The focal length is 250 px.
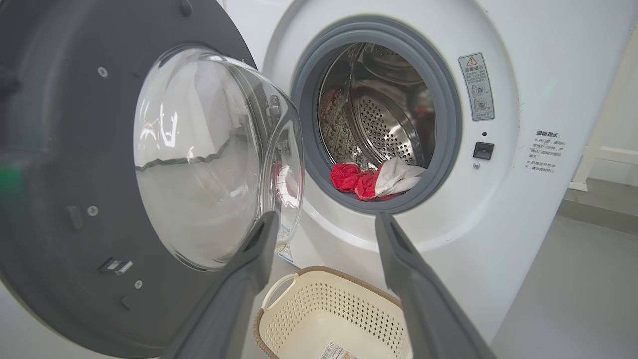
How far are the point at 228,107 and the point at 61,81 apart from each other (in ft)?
0.460

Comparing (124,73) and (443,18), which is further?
(443,18)

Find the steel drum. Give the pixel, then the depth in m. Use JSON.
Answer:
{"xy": [383, 115], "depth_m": 0.771}

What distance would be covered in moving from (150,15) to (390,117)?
0.667 metres

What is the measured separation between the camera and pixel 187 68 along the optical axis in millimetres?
243

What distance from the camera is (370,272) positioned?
1.740ft

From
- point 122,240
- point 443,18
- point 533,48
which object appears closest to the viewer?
point 122,240

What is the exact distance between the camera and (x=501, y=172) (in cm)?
31.2

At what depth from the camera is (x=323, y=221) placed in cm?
57.9

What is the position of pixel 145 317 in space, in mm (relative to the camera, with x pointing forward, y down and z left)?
(206, 123, 150)

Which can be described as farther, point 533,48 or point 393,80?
point 393,80

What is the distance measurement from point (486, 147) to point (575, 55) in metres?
0.128

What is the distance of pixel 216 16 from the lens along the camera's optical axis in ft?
1.007

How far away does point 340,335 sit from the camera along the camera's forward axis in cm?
55.4

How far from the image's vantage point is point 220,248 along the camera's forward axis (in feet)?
0.936

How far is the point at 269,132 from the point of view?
33.1cm

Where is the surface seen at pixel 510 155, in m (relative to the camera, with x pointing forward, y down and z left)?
(0.295, -0.026, -0.241)

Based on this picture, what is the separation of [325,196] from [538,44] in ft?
1.391
